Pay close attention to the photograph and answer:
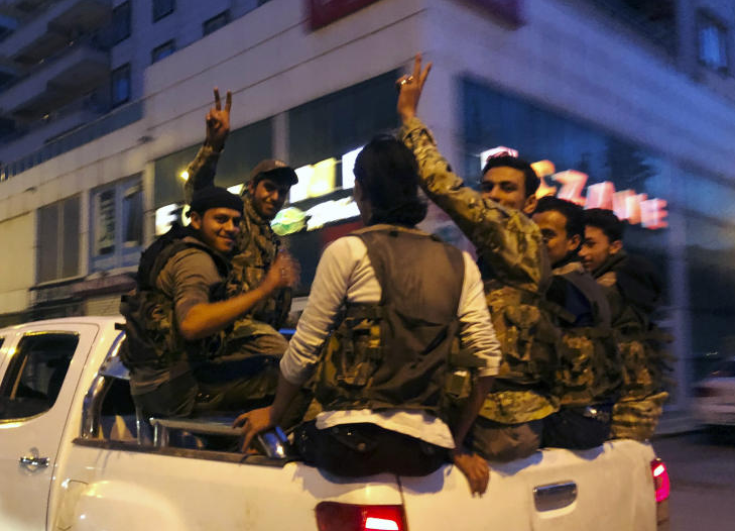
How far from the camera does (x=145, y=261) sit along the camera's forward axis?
9.88 feet

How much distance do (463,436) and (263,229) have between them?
1.83 m

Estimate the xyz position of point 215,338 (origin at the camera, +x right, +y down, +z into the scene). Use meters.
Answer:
(-0.61, 0.29, 2.99)

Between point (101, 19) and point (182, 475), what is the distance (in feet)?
108

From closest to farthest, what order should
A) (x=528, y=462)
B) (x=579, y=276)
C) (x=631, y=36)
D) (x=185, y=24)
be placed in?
(x=528, y=462)
(x=579, y=276)
(x=631, y=36)
(x=185, y=24)

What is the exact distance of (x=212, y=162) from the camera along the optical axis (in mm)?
3926

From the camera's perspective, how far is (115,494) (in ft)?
8.40

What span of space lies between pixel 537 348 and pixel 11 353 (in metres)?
2.53

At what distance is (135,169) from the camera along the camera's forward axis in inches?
785

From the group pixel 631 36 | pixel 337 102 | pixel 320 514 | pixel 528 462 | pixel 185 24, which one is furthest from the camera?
pixel 185 24

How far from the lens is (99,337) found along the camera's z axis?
3.24m

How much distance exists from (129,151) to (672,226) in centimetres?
1403

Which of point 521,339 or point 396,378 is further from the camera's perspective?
point 521,339

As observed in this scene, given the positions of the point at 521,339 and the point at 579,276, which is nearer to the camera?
the point at 521,339

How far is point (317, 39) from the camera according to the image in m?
15.1

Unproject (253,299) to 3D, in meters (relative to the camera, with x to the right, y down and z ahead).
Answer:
(-0.38, 0.11, 2.51)

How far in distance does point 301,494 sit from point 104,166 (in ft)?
68.6

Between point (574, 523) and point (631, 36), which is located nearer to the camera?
point (574, 523)

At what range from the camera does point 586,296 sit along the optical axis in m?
2.98

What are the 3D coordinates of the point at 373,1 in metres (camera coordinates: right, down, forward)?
(0.10, -4.80, 14.07)

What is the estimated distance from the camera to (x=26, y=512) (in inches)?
116

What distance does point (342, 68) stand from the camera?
14.6 meters

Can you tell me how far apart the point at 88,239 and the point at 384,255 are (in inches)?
846
